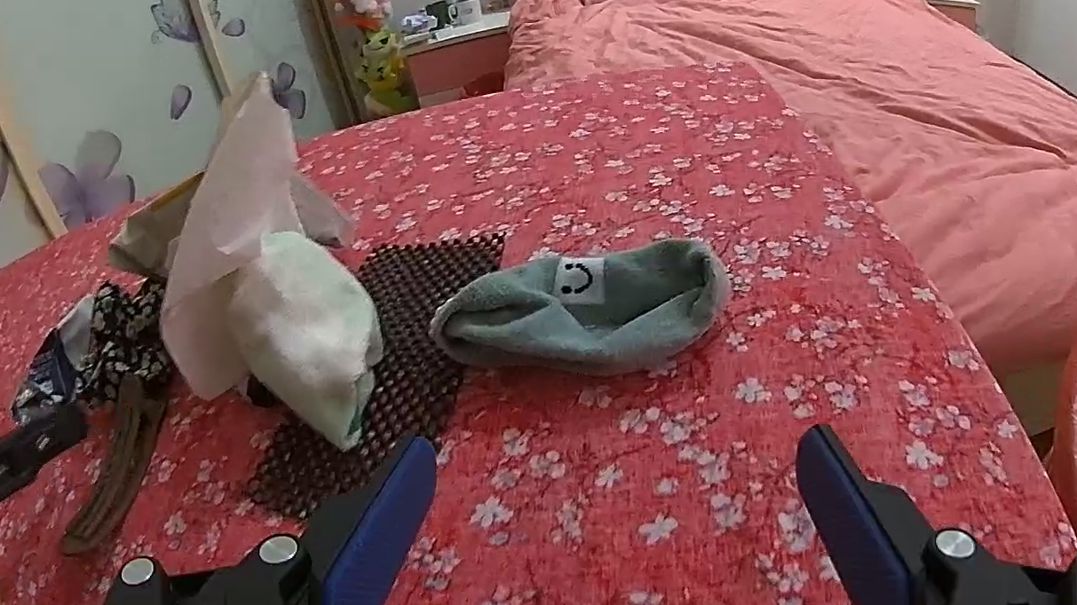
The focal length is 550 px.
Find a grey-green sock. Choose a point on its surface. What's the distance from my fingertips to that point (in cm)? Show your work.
Where the fingertips would meet: pixel (624, 444), depth ≈ 12.9 cm
Grey-green sock: pixel (585, 318), depth ≈ 19.7 cm
Ahead = object depth - fingertip depth = 19.7 - 12.9 = 6.8 cm
Right of the fingertips ≈ -1.3 cm
Down from the fingertips ≈ -2.8 cm
Total distance = √(ahead² + right² + down²) = √(6.8² + (-1.3)² + (-2.8)²) = 7.5 cm
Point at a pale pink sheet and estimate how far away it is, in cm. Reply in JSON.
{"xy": [221, 247], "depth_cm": 15.1}
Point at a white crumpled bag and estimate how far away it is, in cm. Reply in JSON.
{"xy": [310, 326], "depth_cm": 16.9}
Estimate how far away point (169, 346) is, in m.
0.154
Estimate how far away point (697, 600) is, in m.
0.133
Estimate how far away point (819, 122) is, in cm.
86.4
